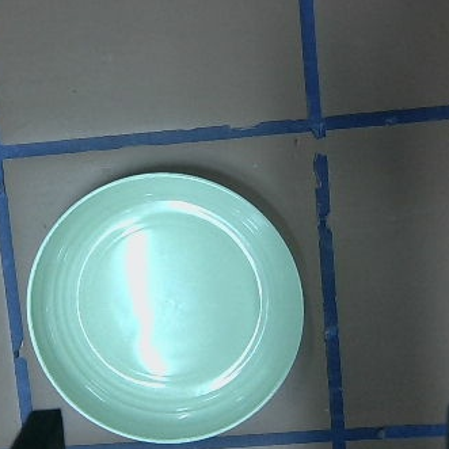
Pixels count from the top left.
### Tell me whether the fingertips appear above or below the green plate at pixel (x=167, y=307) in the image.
below

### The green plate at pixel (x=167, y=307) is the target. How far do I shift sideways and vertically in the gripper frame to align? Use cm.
left by 4 and down by 6

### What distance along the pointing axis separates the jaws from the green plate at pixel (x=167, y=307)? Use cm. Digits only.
32

